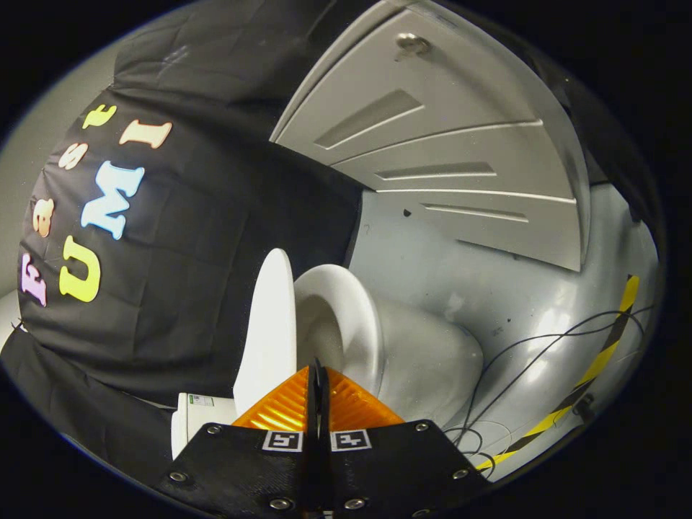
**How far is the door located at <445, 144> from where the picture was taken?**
Roughly 20.0 cm.

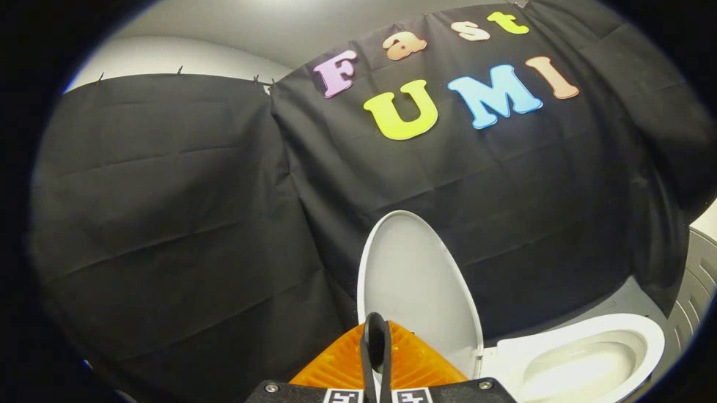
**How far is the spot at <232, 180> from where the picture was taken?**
Roughly 95.3 cm.

